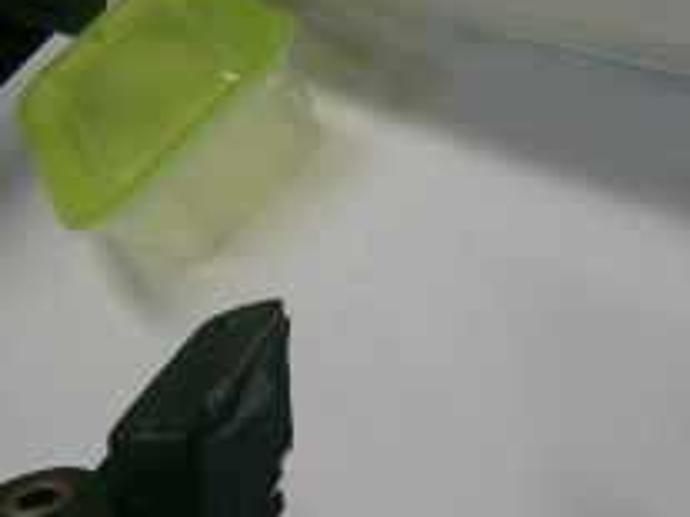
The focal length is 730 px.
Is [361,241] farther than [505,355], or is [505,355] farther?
[361,241]

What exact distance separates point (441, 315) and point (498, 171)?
0.184ft

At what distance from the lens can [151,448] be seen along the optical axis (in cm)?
7.1

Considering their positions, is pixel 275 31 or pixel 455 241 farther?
pixel 275 31

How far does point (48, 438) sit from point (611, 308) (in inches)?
8.85

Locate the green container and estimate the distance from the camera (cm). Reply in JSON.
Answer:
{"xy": [168, 95], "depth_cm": 29.8}

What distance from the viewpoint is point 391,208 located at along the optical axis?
0.264 m

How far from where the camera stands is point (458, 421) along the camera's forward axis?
0.659 ft

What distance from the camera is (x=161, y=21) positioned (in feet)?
1.103

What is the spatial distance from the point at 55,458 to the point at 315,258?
0.419 ft

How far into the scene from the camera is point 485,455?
19.0 cm

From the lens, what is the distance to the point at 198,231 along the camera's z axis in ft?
1.051

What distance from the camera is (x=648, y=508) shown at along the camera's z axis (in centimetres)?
16.0

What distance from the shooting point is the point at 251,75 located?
0.275 metres

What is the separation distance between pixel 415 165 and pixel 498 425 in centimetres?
11.2

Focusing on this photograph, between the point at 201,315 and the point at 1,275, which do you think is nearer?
the point at 201,315

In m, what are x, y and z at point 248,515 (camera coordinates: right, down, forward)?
(-0.011, 0.030, 0.084)

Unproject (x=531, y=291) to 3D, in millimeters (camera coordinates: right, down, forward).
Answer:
(56, 10, 211)
